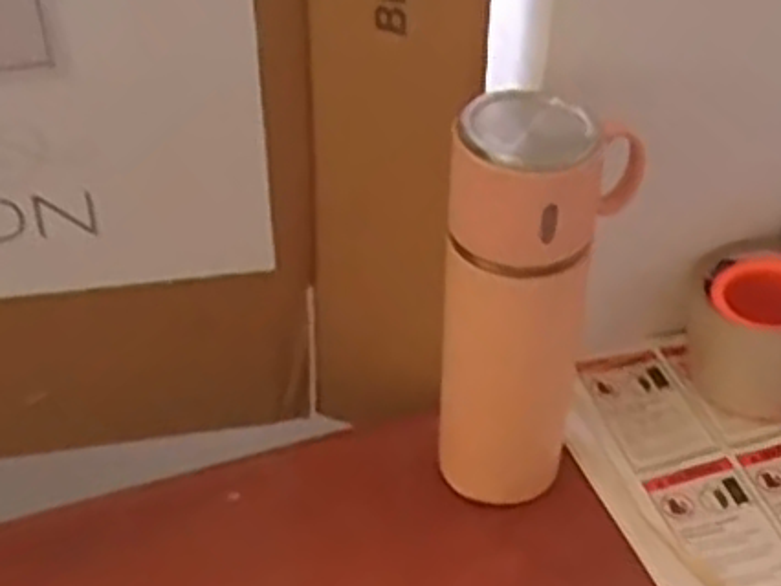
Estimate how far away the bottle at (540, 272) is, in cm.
52.0
